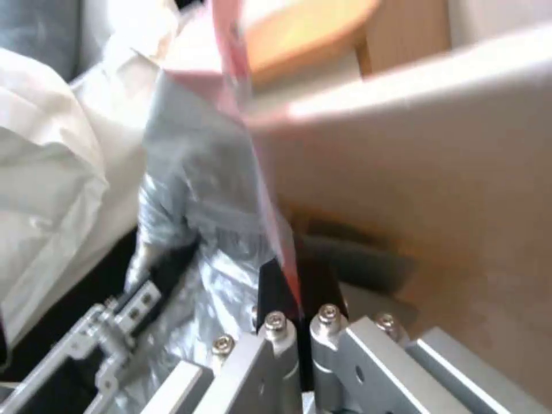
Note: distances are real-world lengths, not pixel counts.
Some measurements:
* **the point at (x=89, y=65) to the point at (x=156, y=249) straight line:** 612 millimeters
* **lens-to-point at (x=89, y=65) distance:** 627 millimeters
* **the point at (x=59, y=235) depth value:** 426 millimeters
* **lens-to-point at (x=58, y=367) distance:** 155 millimeters
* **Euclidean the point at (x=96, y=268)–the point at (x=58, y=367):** 395 millimeters
